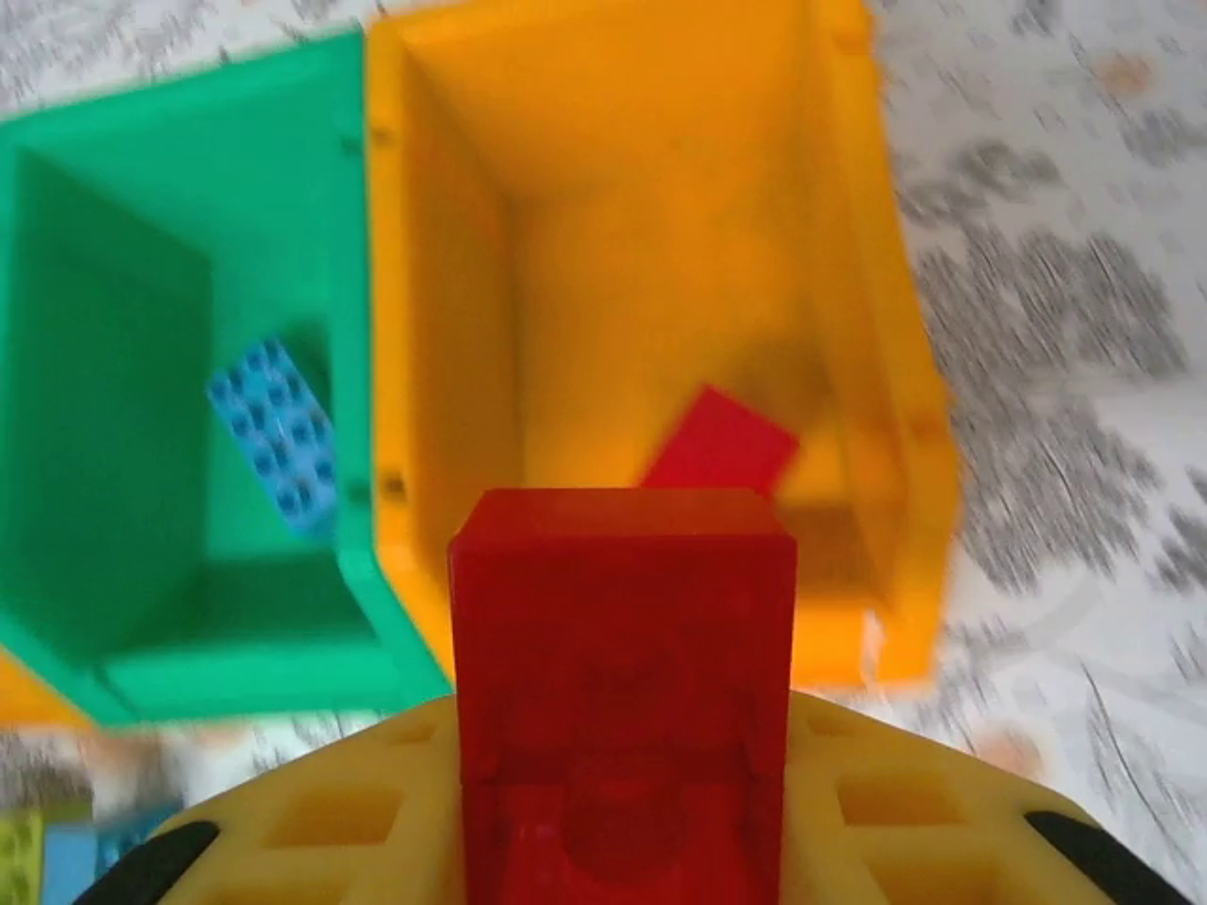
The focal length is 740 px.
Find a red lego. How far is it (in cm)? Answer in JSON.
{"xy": [623, 617], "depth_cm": 6.4}
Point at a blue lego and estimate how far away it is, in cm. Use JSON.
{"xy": [261, 396], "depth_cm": 24.5}
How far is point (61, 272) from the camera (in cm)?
22.5
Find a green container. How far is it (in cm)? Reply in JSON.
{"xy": [181, 217], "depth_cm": 25.3}
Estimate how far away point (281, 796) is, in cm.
6.6
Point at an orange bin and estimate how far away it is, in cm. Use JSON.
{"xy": [630, 197], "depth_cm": 24.7}
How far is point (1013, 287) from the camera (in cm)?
21.7
